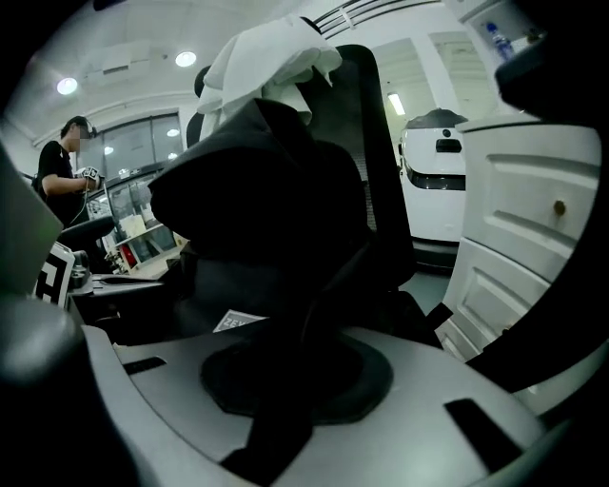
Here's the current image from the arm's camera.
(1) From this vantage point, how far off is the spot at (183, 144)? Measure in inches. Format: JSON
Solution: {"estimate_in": 11.4}
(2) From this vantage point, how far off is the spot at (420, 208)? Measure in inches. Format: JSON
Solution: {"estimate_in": 30.4}
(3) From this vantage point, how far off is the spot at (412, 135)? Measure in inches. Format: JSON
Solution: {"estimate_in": 25.0}
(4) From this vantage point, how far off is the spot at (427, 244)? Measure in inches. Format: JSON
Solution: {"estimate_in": 31.5}
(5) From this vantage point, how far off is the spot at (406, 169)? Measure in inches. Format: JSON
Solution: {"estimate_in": 30.0}
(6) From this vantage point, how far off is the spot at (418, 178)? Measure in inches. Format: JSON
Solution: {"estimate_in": 28.0}
